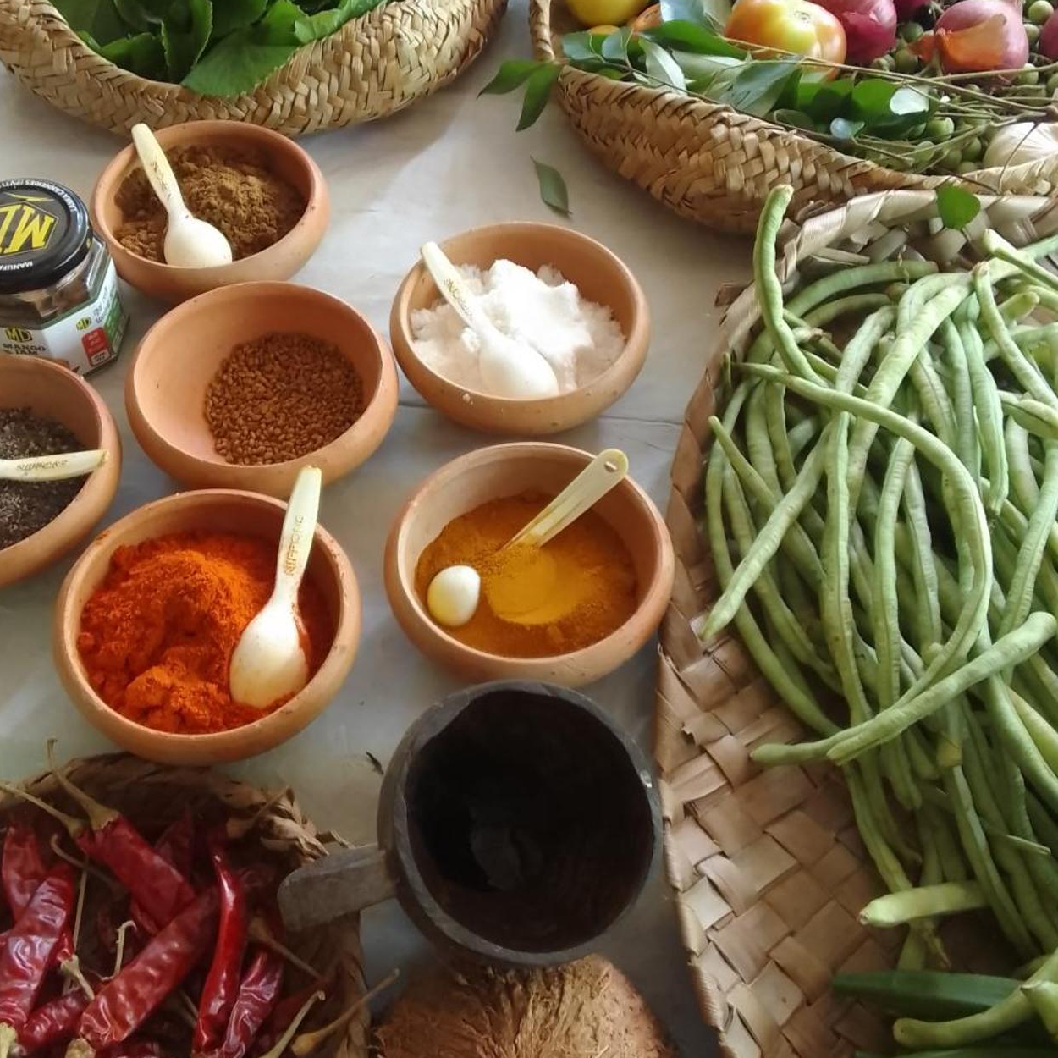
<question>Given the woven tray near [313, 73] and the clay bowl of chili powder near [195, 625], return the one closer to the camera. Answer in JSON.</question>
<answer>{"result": "clay bowl of chili powder"}</answer>
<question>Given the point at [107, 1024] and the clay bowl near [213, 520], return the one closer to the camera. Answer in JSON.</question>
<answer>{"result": "point at [107, 1024]"}</answer>
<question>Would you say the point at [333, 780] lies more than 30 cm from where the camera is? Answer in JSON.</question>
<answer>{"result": true}</answer>
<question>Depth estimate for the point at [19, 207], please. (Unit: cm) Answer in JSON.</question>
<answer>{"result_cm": 68.3}</answer>
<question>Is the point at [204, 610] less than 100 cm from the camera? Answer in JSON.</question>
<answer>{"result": true}</answer>
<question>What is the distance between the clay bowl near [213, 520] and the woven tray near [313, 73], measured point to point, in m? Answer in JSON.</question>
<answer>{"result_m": 0.260}</answer>
